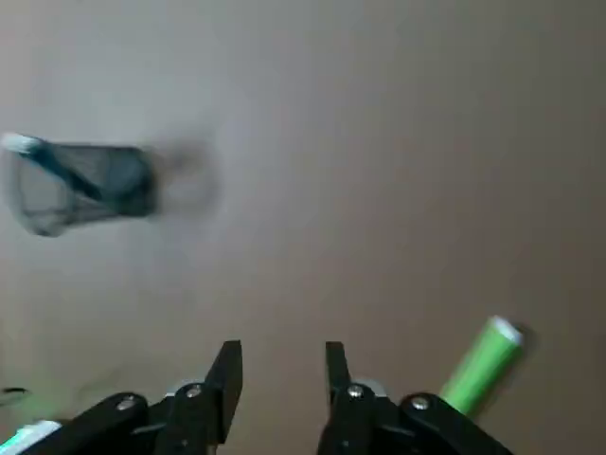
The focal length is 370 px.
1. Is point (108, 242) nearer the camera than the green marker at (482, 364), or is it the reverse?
the green marker at (482, 364)
